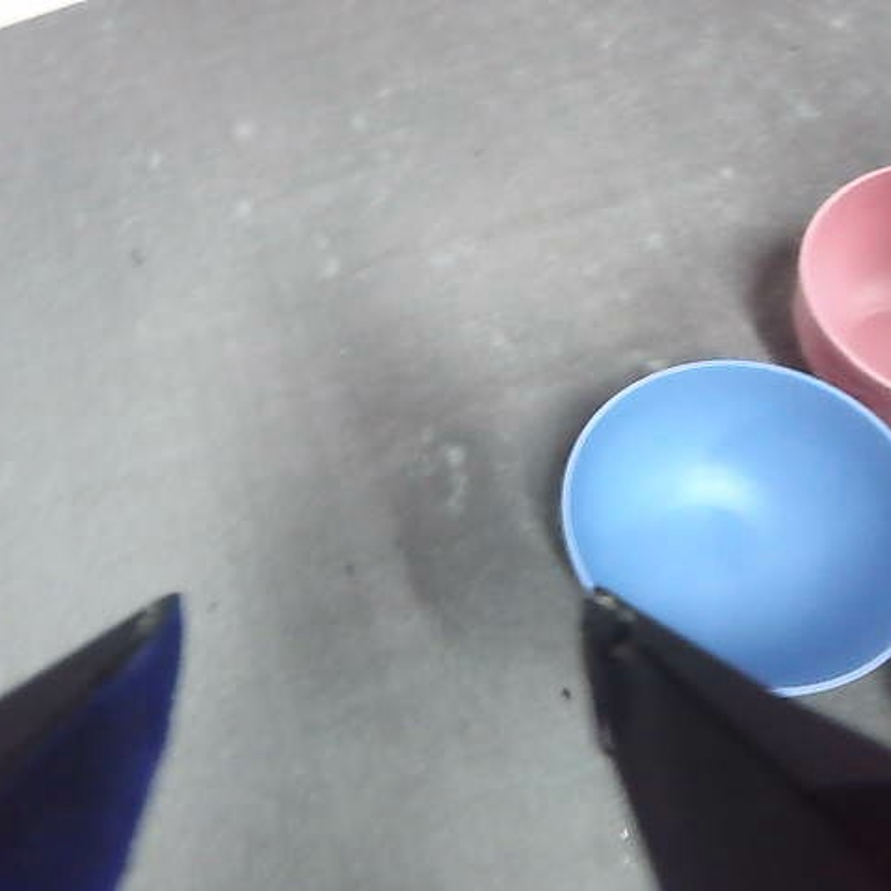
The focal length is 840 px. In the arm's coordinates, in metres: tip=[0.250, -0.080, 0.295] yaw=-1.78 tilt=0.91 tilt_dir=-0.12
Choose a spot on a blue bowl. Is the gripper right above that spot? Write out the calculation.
Blue bowl: at (754, 521)
Going straight down, the gripper lands at: (463, 841)
Gap right in the picture ~ 0.151 m
Gap up in the picture ~ 0.138 m
Picture right, in the arm's axes = (cos(yaw), sin(yaw)) = (cos(-1.78), sin(-1.78)) = (-0.208, -0.978)
Picture up, in the arm's axes = (-sin(yaw), cos(yaw)) = (0.978, -0.208)
Move = gap right * picture right + gap up * picture up = 0.151 * (-0.208, -0.978) + 0.138 * (0.978, -0.208) = (0.104, -0.176) m
Target = tip + move = (0.250, -0.080) + (0.104, -0.176) = (0.354, -0.256) m
Distance to move = sqrt(0.104**2 + (-0.176)**2) = 0.204 m
Lined up (within 0.02 m)? 0.204 >= 0.02, so no
